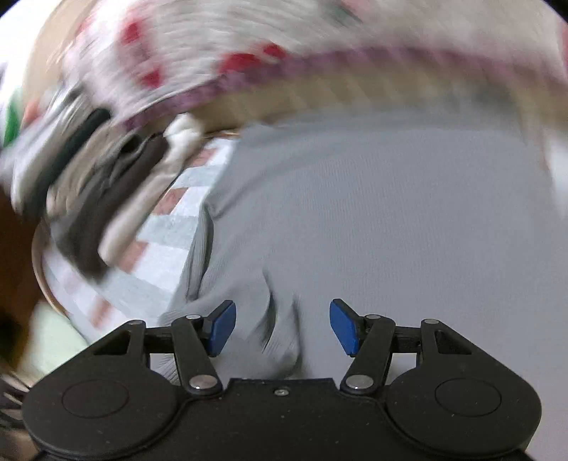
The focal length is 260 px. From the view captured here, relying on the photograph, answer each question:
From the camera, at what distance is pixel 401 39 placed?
26.7 cm

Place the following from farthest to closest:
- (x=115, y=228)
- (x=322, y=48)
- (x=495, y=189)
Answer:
1. (x=115, y=228)
2. (x=322, y=48)
3. (x=495, y=189)

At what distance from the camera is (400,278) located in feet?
0.70

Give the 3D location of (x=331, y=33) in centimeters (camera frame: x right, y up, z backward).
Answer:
(7.8, 33.0, -30.9)

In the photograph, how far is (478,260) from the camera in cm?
18.8

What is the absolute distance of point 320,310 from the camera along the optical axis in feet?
0.75

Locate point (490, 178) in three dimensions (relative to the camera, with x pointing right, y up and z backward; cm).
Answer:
(24.0, 7.6, -22.4)

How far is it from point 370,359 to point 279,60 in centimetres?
48.5

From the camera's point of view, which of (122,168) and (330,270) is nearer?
(330,270)

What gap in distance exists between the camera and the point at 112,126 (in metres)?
0.43

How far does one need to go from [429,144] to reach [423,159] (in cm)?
3.6

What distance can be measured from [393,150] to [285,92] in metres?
0.27

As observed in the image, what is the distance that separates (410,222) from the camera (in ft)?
0.79

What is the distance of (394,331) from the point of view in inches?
3.29

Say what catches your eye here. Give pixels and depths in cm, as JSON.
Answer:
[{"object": "quilt", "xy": [231, 53], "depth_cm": 39.2}]

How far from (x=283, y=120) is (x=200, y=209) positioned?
0.25 metres

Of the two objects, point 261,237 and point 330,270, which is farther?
point 261,237

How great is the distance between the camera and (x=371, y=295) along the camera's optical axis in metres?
0.22
